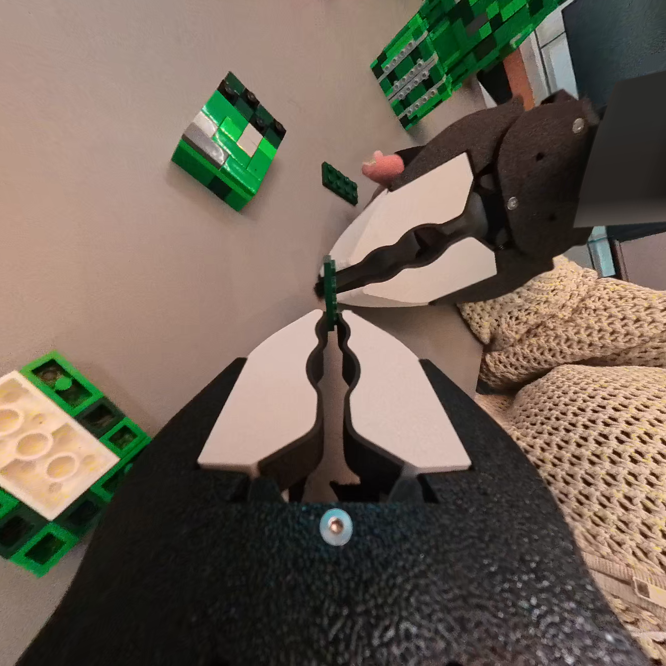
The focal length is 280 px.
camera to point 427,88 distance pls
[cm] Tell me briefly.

Point 427,88 has a depth from the camera of 26.0 cm.

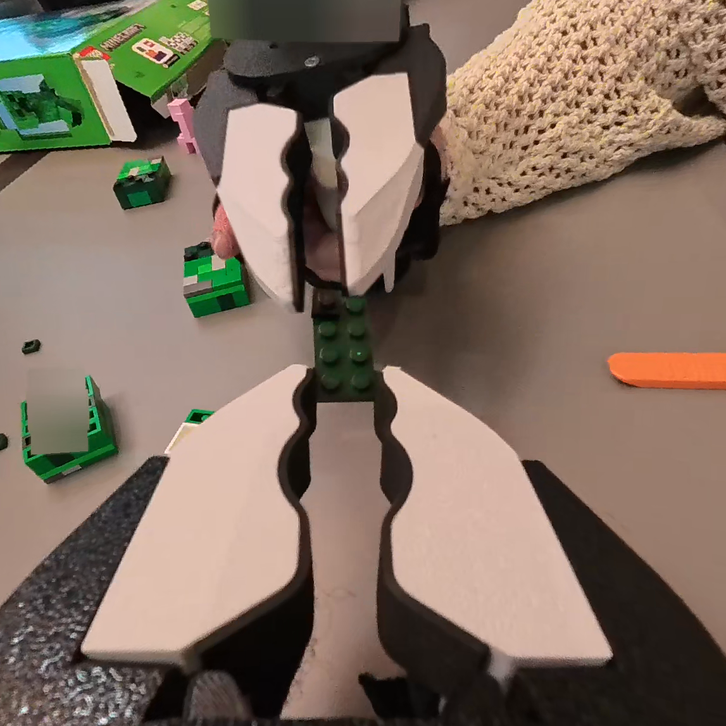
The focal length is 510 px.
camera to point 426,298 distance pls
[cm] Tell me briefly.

Point 426,298 has a depth from the camera of 26.9 cm.

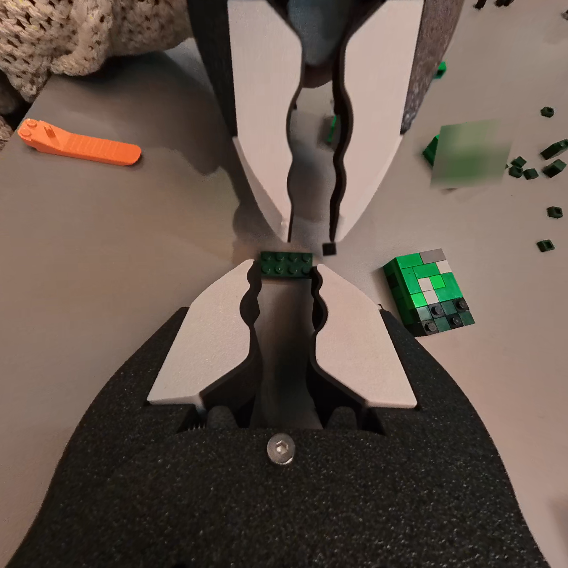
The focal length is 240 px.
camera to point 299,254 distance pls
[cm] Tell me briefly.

Point 299,254 has a depth from the camera of 14.7 cm.

